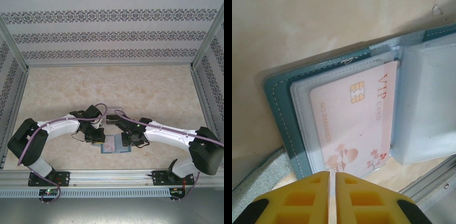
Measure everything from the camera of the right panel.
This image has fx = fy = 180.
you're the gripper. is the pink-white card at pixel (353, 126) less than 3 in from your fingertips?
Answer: Yes.
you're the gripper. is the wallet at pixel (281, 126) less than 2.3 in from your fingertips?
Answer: Yes.
